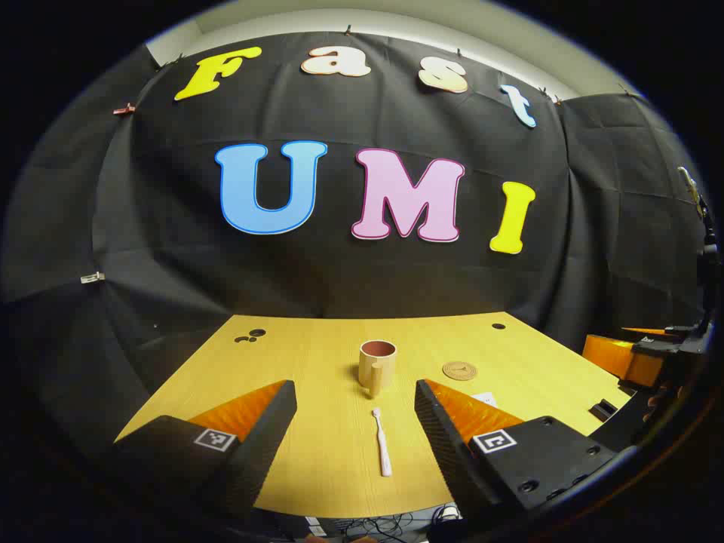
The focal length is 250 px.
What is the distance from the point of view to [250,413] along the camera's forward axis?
0.091 meters

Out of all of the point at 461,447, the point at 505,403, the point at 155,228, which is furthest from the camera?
the point at 155,228

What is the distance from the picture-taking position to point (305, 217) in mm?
656

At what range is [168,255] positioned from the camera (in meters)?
0.611

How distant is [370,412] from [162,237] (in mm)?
824

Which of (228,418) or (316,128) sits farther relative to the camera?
(316,128)

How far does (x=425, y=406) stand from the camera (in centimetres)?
11.4

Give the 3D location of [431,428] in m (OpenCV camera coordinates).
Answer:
(0.037, 0.093, 0.097)

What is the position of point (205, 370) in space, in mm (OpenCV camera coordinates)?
(-353, 252, 419)

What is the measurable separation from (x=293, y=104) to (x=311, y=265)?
577 mm

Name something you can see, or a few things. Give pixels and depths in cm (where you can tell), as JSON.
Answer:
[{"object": "wooden desktop", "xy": [322, 468]}, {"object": "white toothbrush", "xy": [381, 442], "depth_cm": 28.8}, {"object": "round wooden coaster", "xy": [458, 370], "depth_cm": 50.1}, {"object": "tan cup", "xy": [377, 364], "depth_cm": 41.4}]

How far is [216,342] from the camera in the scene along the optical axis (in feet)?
1.810

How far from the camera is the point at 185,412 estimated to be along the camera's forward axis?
275 millimetres

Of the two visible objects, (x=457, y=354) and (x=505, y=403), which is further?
(x=457, y=354)

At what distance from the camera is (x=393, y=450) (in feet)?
0.892

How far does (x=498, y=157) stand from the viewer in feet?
2.127

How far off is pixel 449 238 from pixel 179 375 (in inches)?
33.92

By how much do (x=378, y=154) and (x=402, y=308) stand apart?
56.3 centimetres
